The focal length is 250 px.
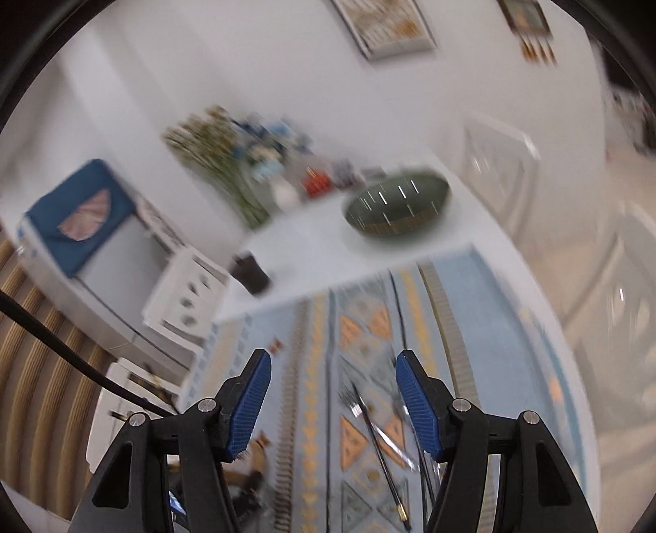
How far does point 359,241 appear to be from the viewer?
2.025ft

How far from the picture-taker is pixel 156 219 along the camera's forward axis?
2.664ft

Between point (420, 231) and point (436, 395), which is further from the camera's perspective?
point (420, 231)

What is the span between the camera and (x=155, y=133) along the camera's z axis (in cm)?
57.3

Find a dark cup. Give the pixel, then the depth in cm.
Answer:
(250, 275), 60.6 cm

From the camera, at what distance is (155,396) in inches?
22.02

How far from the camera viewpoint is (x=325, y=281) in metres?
0.57

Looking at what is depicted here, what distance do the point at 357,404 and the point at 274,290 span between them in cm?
38.5

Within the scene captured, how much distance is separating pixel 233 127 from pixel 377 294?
0.75 meters

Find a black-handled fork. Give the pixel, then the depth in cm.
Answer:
(372, 431), 30.6 cm

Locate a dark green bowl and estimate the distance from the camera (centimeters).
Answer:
(396,209), 58.9 centimeters

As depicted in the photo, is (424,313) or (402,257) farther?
(402,257)

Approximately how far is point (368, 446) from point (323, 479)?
0.08 m

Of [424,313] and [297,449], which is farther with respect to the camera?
[424,313]

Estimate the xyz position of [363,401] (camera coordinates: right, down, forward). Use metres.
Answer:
(0.051, 0.164, 0.343)

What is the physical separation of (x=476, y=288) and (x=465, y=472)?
398 millimetres

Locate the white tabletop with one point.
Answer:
[312, 246]

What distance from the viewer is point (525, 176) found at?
0.39 meters

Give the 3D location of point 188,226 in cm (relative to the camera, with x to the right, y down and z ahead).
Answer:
(-55.5, -25.1, 86.5)

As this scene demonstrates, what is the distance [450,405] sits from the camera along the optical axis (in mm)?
73

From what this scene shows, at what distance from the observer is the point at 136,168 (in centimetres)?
65.2
